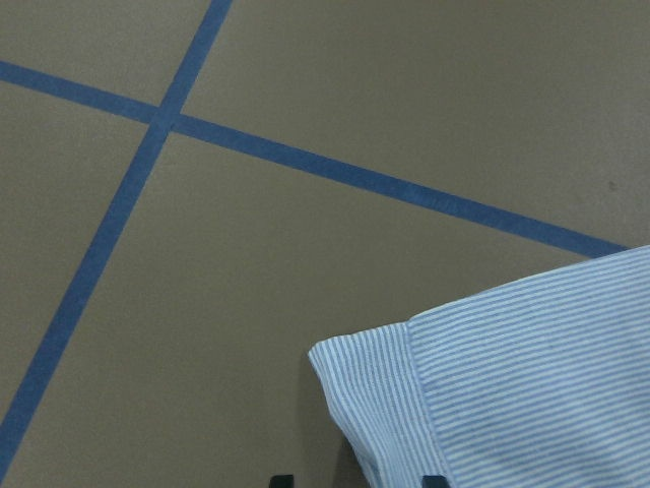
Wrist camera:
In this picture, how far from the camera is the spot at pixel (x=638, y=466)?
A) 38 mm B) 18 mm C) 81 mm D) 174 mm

D)

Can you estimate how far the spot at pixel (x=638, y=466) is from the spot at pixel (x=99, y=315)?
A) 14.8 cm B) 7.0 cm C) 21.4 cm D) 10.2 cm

C)

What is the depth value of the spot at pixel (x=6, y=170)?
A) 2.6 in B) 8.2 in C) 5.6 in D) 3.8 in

B)

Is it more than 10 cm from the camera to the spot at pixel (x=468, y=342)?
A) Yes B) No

A)

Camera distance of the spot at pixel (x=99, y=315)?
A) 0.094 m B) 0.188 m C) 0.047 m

B)

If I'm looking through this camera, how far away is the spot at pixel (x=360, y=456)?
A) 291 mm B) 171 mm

B)

